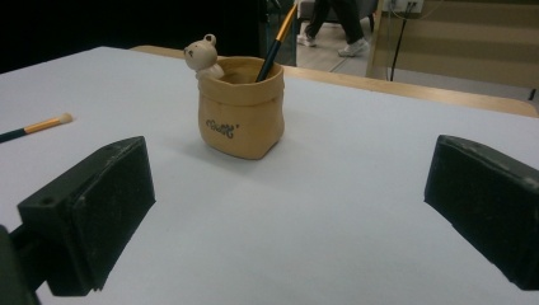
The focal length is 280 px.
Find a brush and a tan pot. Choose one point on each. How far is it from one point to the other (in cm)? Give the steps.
Brush: at (64, 118), depth ≈ 33.4 cm
Tan pot: at (240, 103), depth ≈ 22.9 cm
Offset across the image ≈ 22.7 cm
Depth offset = 33.4 - 22.9 = 10.5 cm
Straight-line distance = sqrt(offset across the image^2 + depth offset^2) = sqrt(22.7^2 + 10.5^2) = 25.0 cm
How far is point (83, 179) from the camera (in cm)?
6.1
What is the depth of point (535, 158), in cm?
25.0
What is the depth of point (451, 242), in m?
0.182
